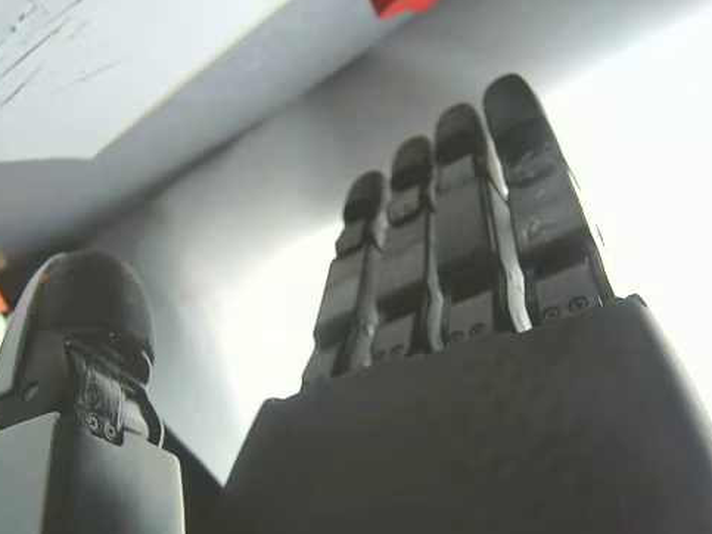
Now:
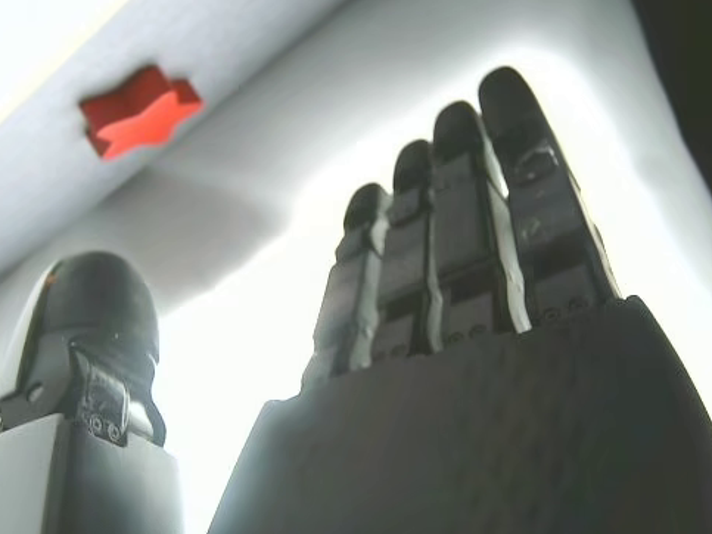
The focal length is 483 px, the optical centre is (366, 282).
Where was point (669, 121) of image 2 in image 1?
out of view
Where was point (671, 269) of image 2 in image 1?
out of view
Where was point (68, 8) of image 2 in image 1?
out of view
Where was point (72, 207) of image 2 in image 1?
[303, 82]
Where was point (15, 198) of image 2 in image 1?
[286, 55]
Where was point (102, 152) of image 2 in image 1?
[380, 11]
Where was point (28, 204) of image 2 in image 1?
[286, 66]
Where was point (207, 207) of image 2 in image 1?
[425, 91]
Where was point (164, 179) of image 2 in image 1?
[386, 61]
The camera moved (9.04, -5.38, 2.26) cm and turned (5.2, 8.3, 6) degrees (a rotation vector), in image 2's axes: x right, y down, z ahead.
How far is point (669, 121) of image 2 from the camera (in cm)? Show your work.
In image 1: out of view, so can't triangulate
Depth ≈ 28.5 cm
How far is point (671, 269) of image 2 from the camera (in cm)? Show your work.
In image 1: out of view, so can't triangulate
Depth ≈ 30.2 cm
